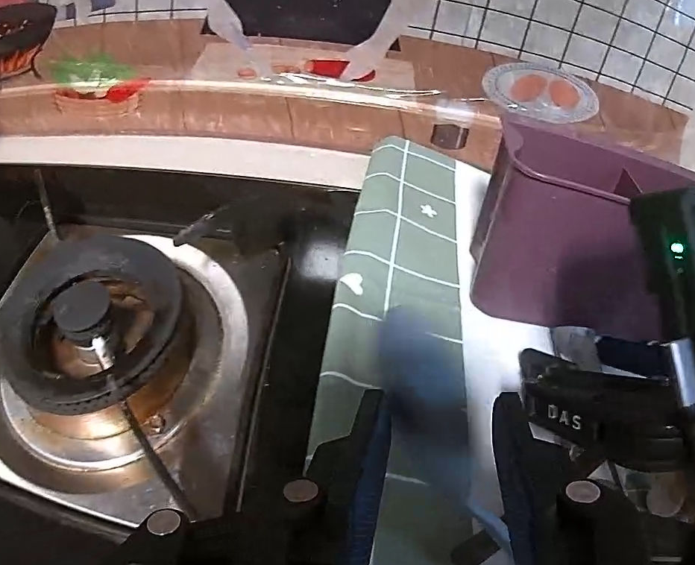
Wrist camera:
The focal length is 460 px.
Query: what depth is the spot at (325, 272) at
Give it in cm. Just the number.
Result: 29.7
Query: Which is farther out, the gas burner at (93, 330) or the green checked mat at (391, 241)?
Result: green checked mat
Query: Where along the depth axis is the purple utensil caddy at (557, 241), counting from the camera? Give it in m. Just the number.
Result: 0.238
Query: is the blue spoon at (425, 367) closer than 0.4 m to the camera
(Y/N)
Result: Y
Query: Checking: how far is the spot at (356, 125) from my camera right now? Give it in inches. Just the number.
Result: 16.1
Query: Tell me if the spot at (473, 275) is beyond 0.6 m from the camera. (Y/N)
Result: N
